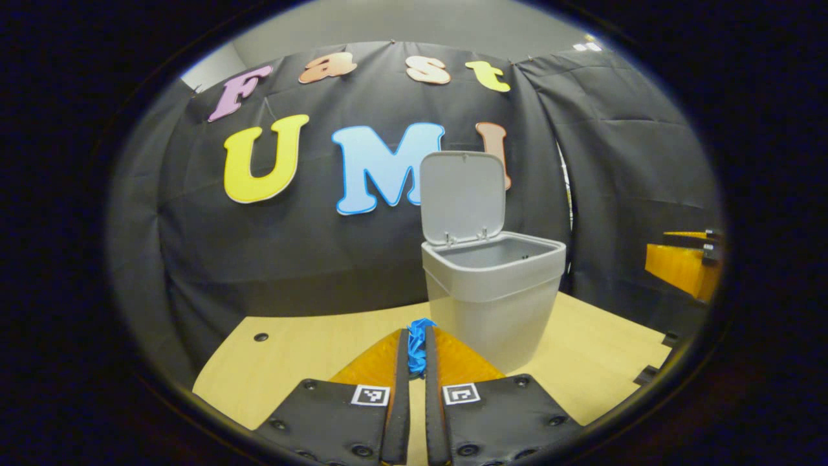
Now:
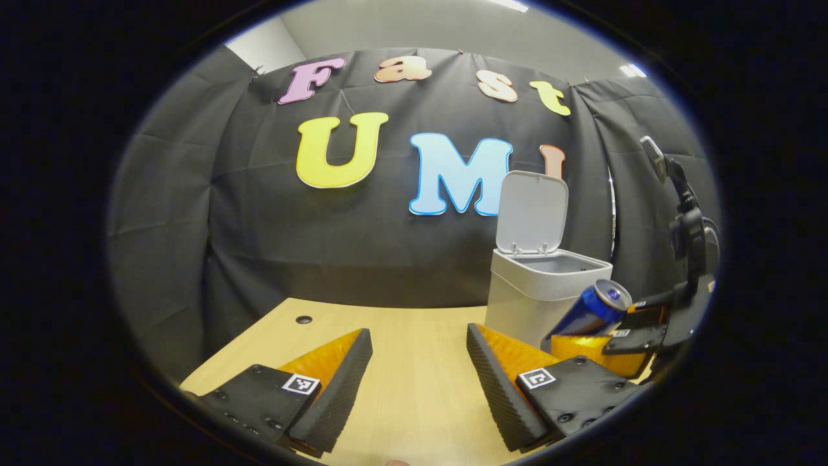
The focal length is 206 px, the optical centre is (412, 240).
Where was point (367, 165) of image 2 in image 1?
[289, 171]
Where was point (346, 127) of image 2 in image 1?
[268, 135]
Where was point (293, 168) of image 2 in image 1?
[222, 186]
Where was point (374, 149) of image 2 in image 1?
[295, 154]
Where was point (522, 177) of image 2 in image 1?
[446, 158]
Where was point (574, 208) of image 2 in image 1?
[521, 185]
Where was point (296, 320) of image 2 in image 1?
[254, 338]
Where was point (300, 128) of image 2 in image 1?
[226, 143]
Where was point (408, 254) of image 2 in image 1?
[346, 256]
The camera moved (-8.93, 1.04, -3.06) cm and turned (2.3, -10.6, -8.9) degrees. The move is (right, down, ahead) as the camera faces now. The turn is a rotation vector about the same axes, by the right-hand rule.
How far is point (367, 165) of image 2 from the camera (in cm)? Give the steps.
Match in image 1: (289, 171)
Lens distortion: too large to triangulate
Depth by eye ≈ 66.1 cm
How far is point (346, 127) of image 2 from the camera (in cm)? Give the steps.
Match in image 1: (268, 135)
Lens distortion: too large to triangulate
Depth by eye ≈ 63.2 cm
